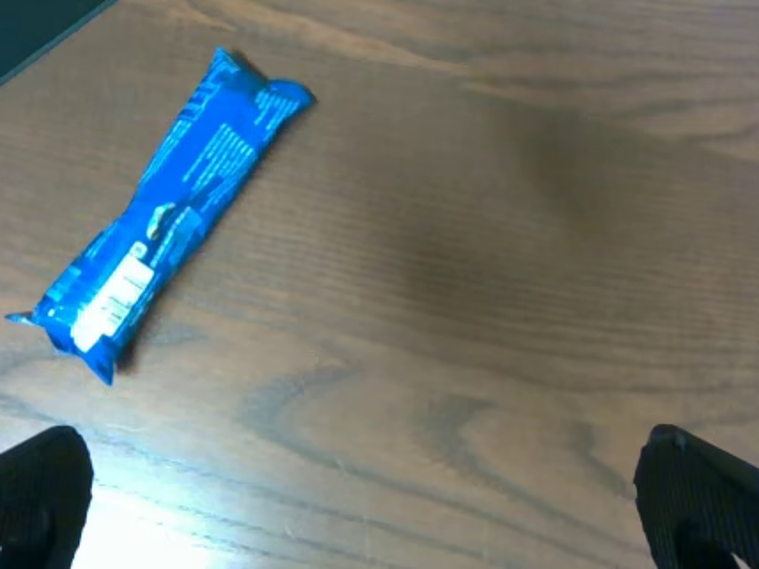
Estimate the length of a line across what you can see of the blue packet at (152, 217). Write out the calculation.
Physical span ≈ 16.9 cm
Endpoints: (58, 351), (257, 72)
Span in the image = √((257 − 58)² + (351 − 72)²) = 343 px
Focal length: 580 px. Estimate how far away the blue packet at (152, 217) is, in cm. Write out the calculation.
Distance = focal length × physical span ÷ span in the image = 580 × 16.9 ÷ 343 = 28.6 cm
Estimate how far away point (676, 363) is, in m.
0.322
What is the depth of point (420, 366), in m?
0.309
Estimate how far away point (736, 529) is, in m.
0.068
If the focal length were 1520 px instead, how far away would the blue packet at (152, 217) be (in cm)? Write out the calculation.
Distance = focal length × physical span ÷ span in the image = 1520 × 16.9 ÷ 343 = 74.9 cm
